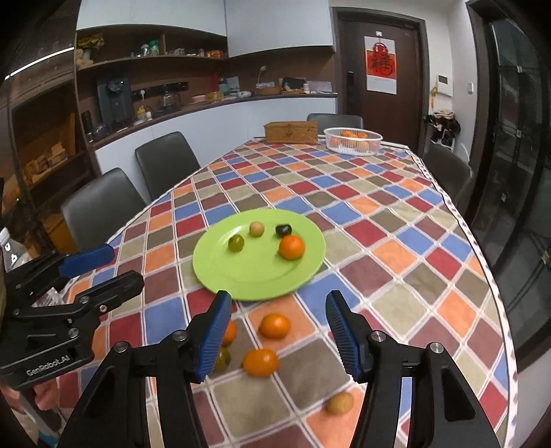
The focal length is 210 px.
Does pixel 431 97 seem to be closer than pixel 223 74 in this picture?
Yes

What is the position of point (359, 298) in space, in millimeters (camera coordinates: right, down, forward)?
(112, 85, 273)

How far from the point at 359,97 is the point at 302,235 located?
2242 millimetres

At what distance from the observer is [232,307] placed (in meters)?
0.278

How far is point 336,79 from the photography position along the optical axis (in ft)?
5.312

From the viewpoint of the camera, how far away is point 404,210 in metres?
0.438

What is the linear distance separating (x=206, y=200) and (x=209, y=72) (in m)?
2.122

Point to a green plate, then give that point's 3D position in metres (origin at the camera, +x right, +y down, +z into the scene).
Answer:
[248,276], at (-0.046, 0.058, 0.316)

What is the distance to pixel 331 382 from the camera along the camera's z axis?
18.7cm

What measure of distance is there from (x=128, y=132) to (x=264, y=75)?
5.416 feet

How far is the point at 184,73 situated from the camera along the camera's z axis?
4.643 feet

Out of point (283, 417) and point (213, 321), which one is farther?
point (283, 417)

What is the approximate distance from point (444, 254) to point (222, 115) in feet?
5.864

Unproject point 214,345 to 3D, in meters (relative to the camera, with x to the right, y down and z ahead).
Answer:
(-0.030, 0.049, 0.086)

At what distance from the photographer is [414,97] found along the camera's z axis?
5.134ft

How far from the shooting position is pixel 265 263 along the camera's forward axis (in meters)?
0.335

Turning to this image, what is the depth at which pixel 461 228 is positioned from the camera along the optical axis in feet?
1.205

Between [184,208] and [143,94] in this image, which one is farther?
[143,94]

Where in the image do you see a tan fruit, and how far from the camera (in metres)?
(340, 403), 0.151 metres
